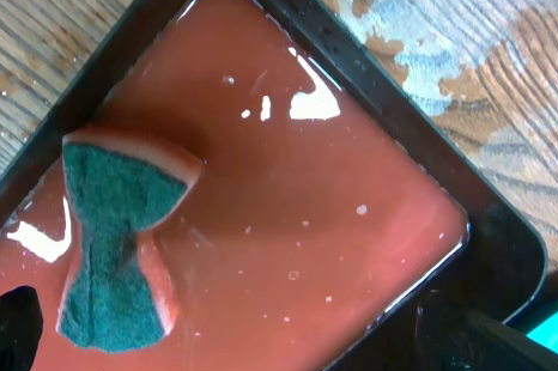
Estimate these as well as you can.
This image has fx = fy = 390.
In the left-right direction, the green-and-pink sponge at <115, 248> is displaced from the claw by 0.044 meters left.
The gripper's remaining advance to be level with the green-and-pink sponge at <115, 248> is 0.053 meters.
